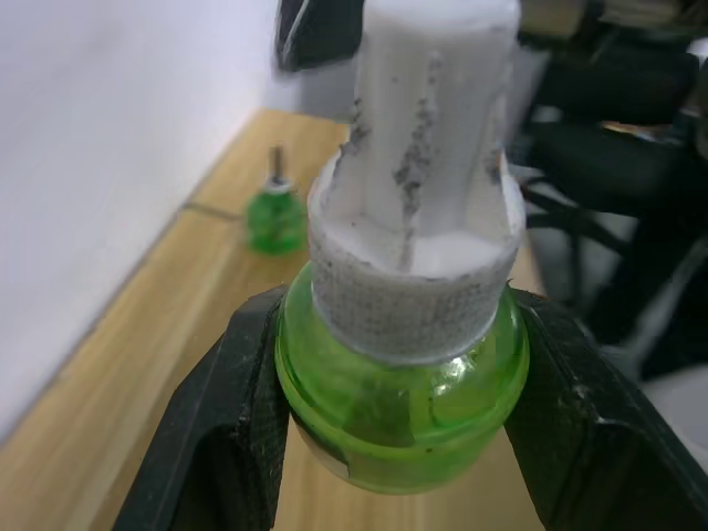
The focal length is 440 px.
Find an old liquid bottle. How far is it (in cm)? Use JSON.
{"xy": [273, 215], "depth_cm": 31.4}
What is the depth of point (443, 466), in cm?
6.7
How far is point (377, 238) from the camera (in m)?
0.06
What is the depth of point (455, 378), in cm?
6.3
